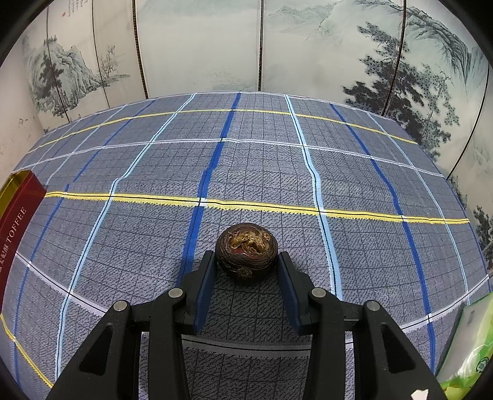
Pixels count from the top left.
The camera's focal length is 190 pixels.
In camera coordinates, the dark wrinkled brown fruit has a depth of 4 inches.
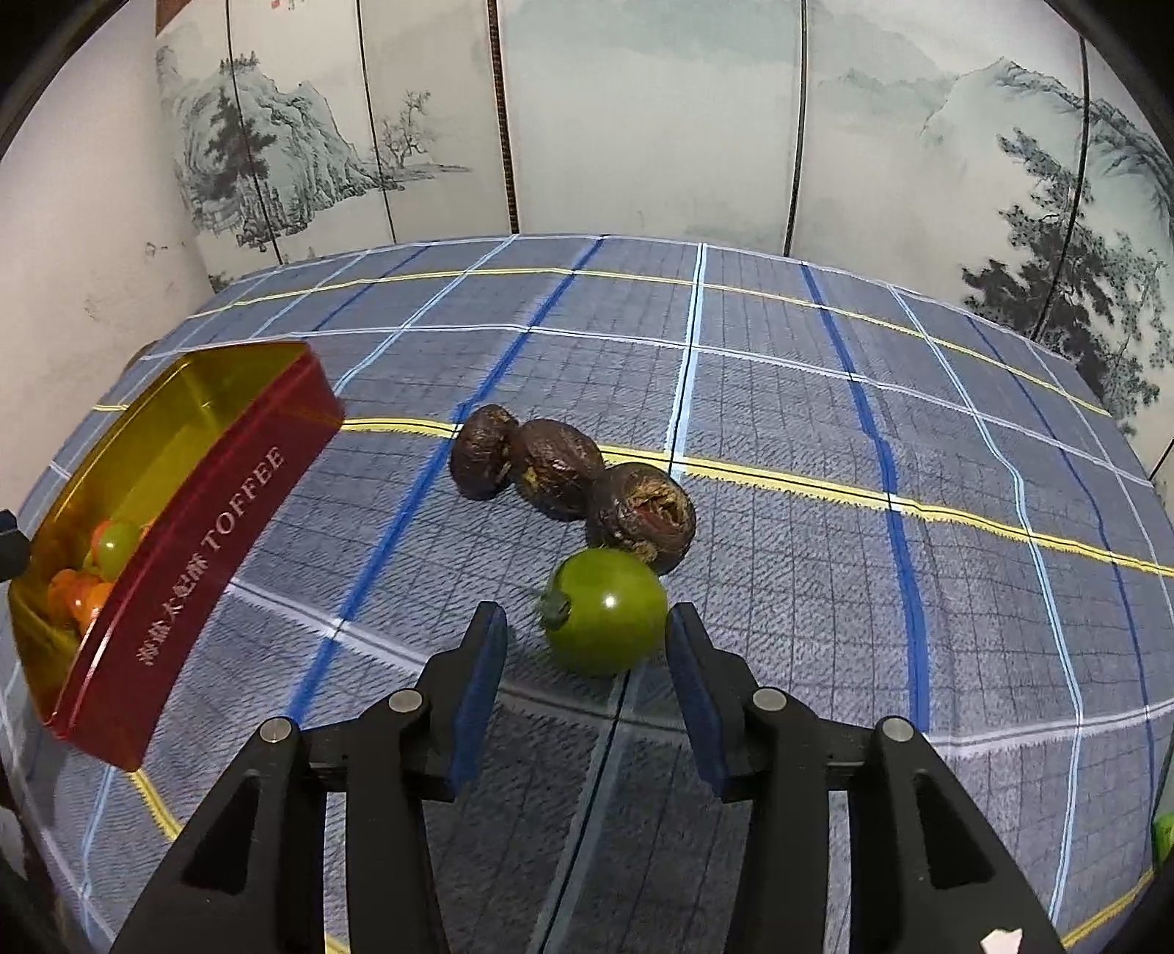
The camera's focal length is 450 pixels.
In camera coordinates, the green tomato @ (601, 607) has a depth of 4 inches.
